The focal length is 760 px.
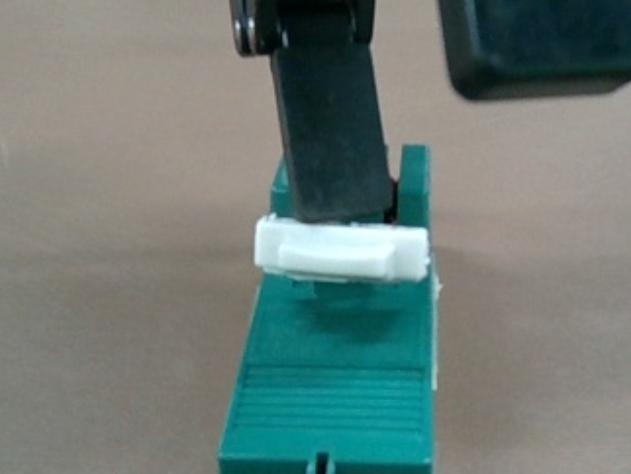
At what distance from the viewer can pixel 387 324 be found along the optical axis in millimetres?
176

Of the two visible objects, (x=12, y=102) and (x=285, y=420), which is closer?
(x=285, y=420)

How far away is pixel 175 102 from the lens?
1.214ft

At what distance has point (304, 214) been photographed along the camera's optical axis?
17.2 cm

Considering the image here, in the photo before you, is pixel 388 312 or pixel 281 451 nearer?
pixel 281 451

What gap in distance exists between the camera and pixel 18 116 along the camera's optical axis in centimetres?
36.5

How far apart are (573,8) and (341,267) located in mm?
71

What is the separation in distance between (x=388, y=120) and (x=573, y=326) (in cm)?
15.3

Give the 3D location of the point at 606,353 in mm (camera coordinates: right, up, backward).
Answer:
(82, -33, -206)

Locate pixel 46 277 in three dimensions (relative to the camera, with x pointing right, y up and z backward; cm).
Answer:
(-8.7, -1.4, -25.5)

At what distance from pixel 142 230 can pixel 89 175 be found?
0.051 m

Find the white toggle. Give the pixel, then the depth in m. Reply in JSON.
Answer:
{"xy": [338, 249], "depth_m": 0.168}

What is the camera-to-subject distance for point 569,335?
212mm

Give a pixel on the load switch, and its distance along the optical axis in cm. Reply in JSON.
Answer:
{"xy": [330, 412], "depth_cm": 15.4}

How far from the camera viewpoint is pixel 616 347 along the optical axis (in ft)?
0.679

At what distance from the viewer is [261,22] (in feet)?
0.589

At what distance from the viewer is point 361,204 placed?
174 mm

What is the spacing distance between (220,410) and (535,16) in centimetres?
12.5

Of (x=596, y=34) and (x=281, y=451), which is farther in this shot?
(x=281, y=451)
